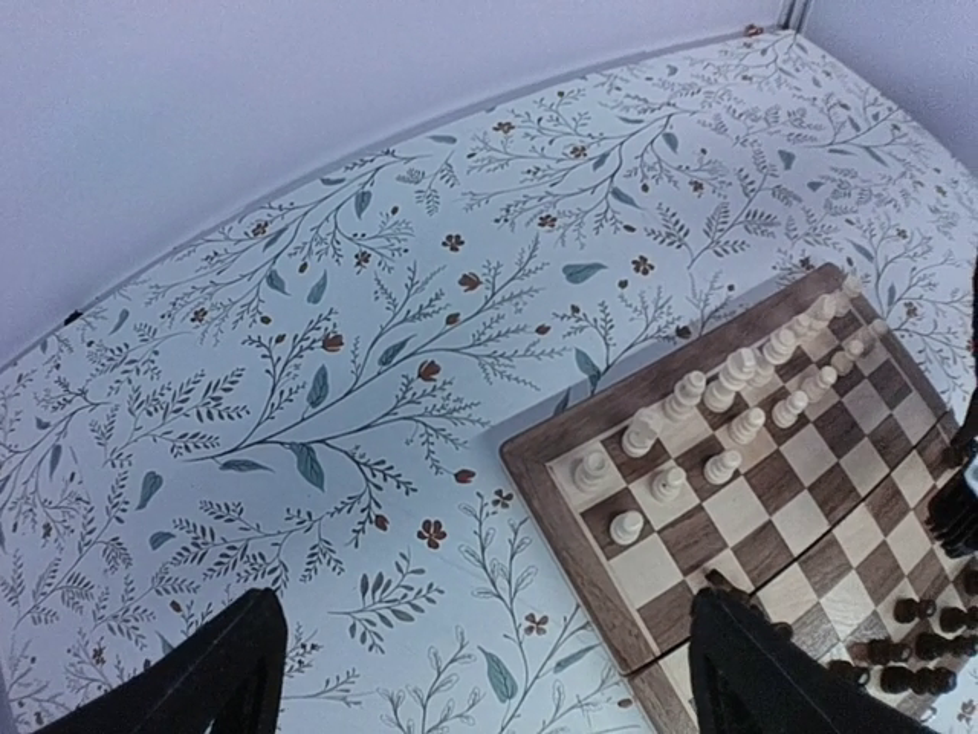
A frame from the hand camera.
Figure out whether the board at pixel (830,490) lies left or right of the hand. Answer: right
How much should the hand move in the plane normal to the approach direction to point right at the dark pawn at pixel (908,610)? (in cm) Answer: right 24.1, then down 13.1
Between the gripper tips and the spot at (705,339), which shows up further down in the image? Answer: the gripper tips
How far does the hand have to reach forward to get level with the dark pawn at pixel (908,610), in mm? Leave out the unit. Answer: 62
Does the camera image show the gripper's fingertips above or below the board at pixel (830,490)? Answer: below
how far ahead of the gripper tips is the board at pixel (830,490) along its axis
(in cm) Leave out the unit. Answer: 13.4
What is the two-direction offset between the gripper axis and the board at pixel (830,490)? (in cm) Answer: right 20.2, then down 9.1
